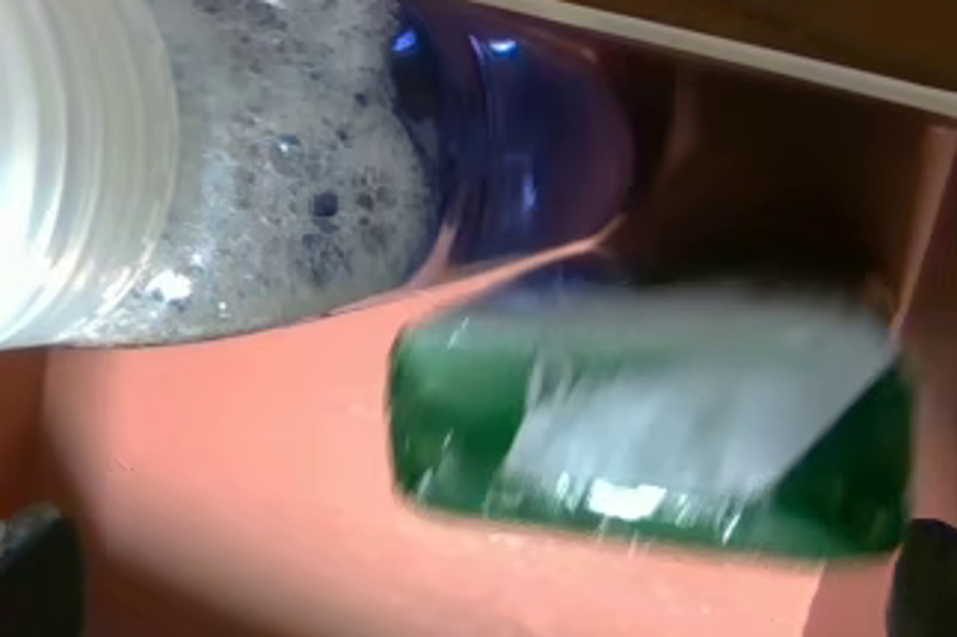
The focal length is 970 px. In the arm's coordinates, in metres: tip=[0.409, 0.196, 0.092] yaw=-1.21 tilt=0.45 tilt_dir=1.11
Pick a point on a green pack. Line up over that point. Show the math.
Green pack: pixel (650, 425)
Spot straight below the gripper: (512, 542)
Gap right in the image ≈ 0.015 m
Gap up in the image ≈ 0.015 m
Image right, in the arm's axes = (cos(yaw), sin(yaw)) = (cos(-1.21), sin(-1.21)) = (0.353, -0.936)
Image up, in the arm's axes = (-sin(yaw), cos(yaw)) = (0.936, 0.353)
Move = gap right * image right + gap up * image up = 0.015 * (0.353, -0.936) + 0.015 * (0.936, 0.353) = (0.019, -0.009) m
Goal = tip + move = (0.409, 0.196) + (0.019, -0.009) = (0.428, 0.187) m
Length of the move = sqrt(0.019^2 + (-0.009)^2) = 0.021 m
Already lined up (within 0.02 m)? 0.021 >= 0.02, so no
